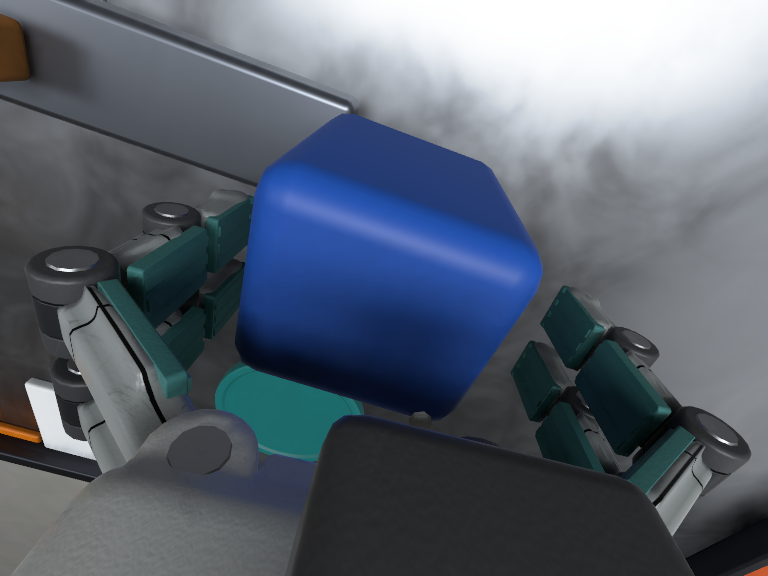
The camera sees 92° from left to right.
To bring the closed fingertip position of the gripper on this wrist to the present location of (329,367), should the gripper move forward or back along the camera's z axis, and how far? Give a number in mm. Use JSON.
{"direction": "back", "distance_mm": 65}

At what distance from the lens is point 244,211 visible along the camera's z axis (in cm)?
12.6

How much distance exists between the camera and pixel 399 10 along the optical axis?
15.6cm

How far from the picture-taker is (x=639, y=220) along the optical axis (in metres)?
0.195

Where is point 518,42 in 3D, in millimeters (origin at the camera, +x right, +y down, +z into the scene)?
(58, -106, 159)

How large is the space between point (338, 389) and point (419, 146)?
0.073 m

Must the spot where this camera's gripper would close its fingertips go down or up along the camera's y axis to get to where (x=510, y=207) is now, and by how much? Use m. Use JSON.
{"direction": "up", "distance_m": 0.022}

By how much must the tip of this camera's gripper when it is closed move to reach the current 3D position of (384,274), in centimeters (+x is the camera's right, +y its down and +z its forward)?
(-0.5, -0.5, -8.0)

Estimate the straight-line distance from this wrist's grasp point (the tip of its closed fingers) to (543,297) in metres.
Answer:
0.121

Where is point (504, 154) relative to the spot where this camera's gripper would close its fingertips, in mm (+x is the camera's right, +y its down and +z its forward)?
(55, -69, 34)

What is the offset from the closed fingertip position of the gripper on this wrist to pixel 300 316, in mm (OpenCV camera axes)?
(-23, 4, -72)

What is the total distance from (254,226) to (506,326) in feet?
0.177

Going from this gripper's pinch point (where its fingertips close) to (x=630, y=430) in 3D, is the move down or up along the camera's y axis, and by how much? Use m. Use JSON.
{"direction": "down", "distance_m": 0.035}

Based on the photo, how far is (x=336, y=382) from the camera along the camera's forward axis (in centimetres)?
8.7

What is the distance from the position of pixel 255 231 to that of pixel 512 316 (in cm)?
5.3

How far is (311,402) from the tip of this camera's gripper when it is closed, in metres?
0.135

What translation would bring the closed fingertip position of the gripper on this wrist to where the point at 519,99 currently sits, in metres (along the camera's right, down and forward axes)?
(0.058, -0.089, 0.020)

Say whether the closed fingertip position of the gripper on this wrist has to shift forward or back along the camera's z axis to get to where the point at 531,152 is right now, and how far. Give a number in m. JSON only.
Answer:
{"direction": "forward", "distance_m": 0.032}

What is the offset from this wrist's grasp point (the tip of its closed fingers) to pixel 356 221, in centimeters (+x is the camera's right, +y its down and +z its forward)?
(-1.0, -1.4, -8.4)

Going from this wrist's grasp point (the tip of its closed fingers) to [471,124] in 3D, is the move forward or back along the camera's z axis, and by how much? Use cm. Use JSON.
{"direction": "forward", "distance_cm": 2.8}
